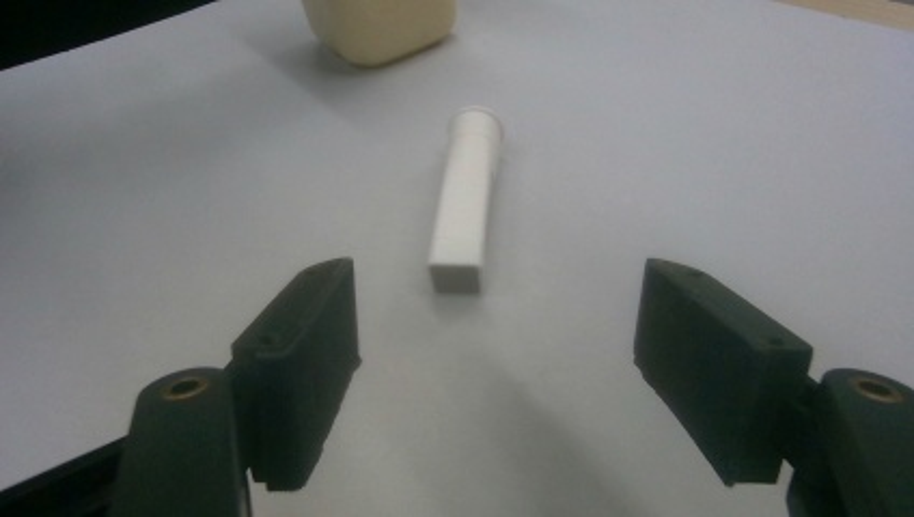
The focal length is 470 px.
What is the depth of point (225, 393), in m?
0.063
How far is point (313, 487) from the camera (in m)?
0.136
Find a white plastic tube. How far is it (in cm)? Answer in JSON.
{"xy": [462, 220], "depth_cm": 17.1}
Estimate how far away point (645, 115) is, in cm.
23.9
